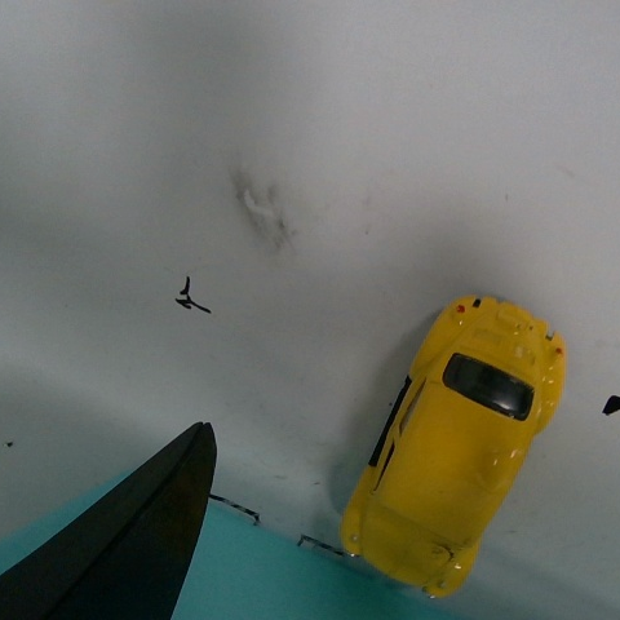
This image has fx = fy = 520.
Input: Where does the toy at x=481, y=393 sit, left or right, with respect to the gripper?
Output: Right!
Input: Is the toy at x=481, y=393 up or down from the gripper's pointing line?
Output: It's down in the gripper's frame.
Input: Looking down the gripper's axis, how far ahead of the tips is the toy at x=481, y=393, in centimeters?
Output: The toy at x=481, y=393 is 3.8 cm ahead.
